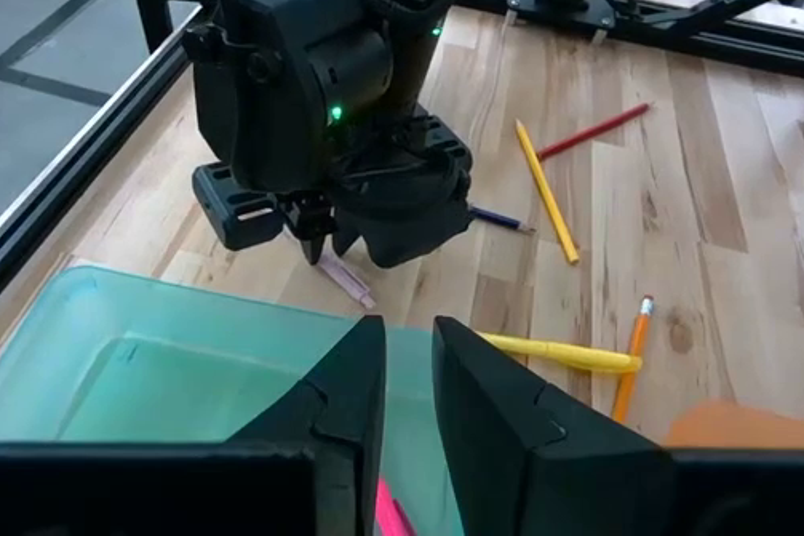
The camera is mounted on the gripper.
**To measure how far the yellow pen @ (x=587, y=359) is from the gripper, holding the tape's zero end at the gripper, which way would the tape run as seen from the camera, left or right?**
Right

**If the gripper closed right now aiming at the yellow pen @ (x=587, y=359), on which side of the yellow pen @ (x=587, y=359), from the camera's view, would the gripper close, left or right?**
Left

**If the robot grabbed at the view's centre and missed the translucent green plastic bin @ (x=147, y=360), on which side of the translucent green plastic bin @ (x=147, y=360) did that attempt land, left or right?**
Right

**To spot the translucent green plastic bin @ (x=147, y=360) near the end of an edge-to-edge sweep of the photo, should the sweep begin at the right or left edge?**
Right

